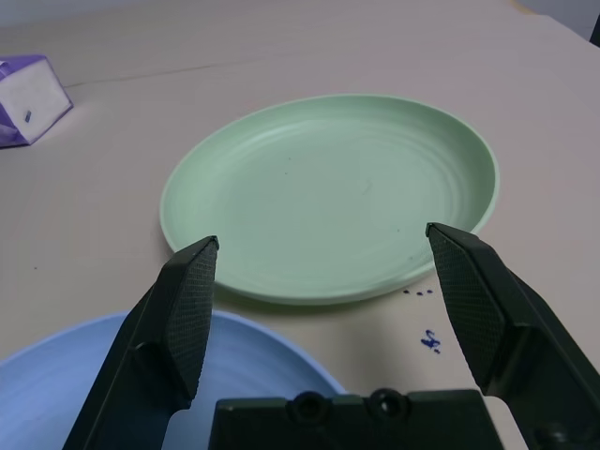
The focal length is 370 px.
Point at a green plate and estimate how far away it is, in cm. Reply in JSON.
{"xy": [317, 192], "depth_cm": 23.0}
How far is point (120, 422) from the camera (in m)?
0.068
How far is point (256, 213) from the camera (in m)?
0.225
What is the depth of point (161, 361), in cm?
8.1
